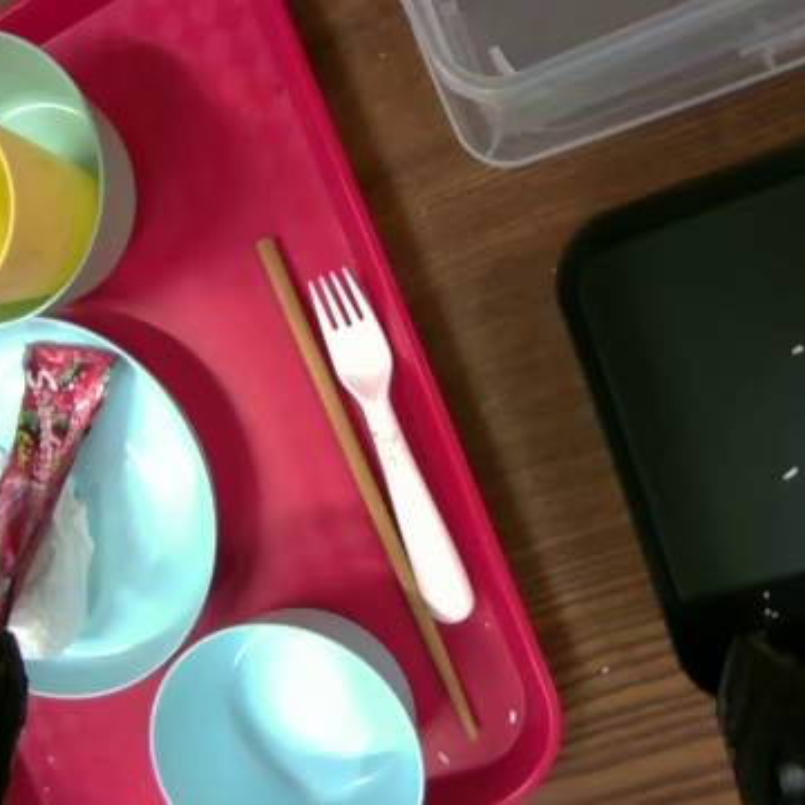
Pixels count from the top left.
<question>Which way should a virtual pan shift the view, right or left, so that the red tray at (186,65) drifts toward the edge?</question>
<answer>right</answer>
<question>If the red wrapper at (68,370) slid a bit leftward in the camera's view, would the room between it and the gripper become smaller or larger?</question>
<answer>larger</answer>
